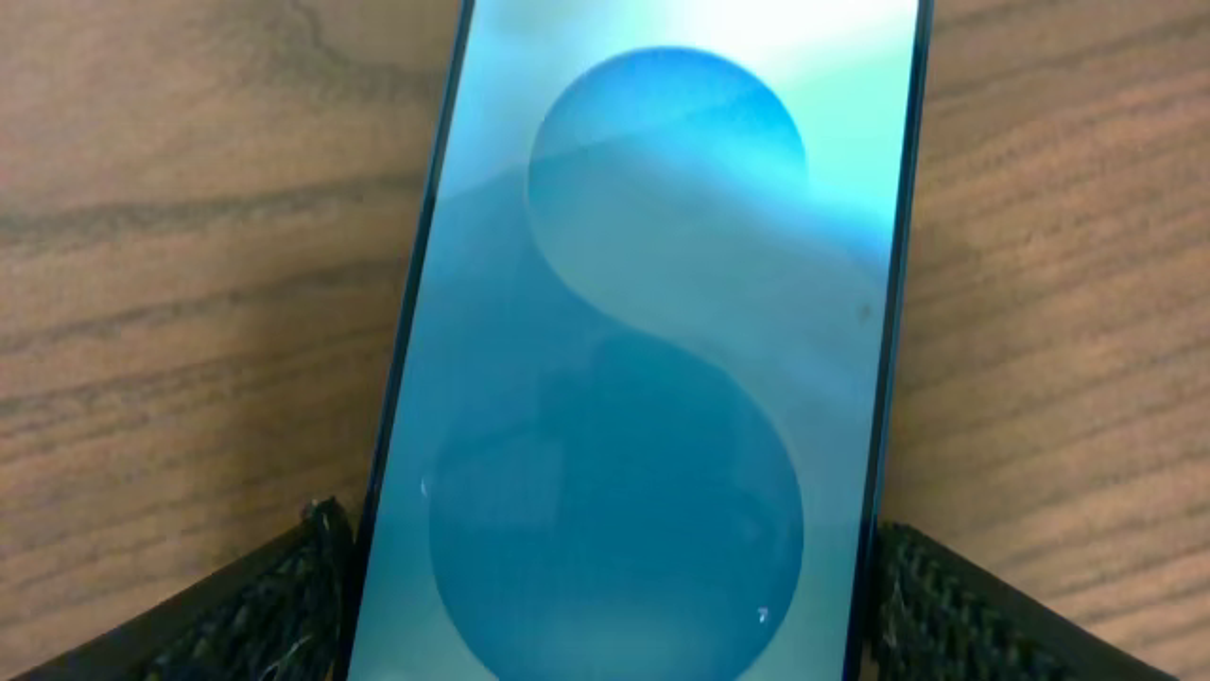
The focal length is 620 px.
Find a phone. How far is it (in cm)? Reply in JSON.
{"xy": [628, 473], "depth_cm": 8.4}
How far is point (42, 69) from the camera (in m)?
0.106
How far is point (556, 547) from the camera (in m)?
0.084
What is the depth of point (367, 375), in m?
0.100
